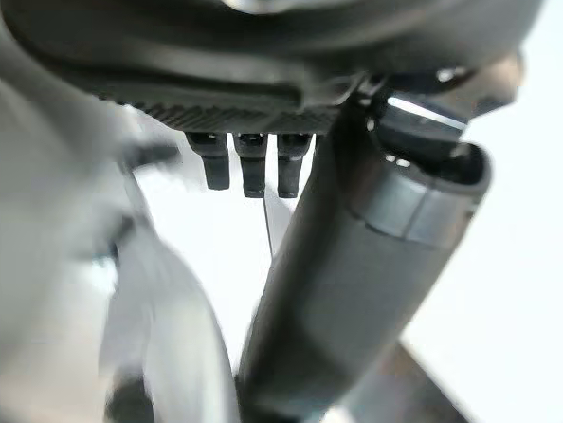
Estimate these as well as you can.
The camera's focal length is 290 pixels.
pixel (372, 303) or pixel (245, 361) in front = Pixel (372, 303)
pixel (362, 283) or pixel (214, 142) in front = Pixel (362, 283)
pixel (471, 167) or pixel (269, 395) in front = Pixel (471, 167)
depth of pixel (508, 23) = 45mm
